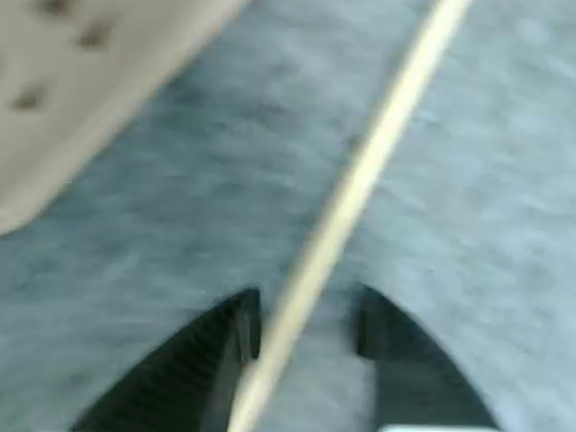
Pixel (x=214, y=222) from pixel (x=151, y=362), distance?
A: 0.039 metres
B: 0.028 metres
A

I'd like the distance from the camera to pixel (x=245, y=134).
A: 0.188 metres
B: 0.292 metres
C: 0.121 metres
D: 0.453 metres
C

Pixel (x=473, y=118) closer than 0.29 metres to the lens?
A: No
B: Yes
B

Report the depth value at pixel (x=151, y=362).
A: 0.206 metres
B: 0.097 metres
B

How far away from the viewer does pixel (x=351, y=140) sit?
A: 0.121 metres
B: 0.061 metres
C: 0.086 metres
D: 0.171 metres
A

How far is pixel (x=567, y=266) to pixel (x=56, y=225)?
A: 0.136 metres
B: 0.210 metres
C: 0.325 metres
A

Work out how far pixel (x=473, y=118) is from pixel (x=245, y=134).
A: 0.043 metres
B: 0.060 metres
B

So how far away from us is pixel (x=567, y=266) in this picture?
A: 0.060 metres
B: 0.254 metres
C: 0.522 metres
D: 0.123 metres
D

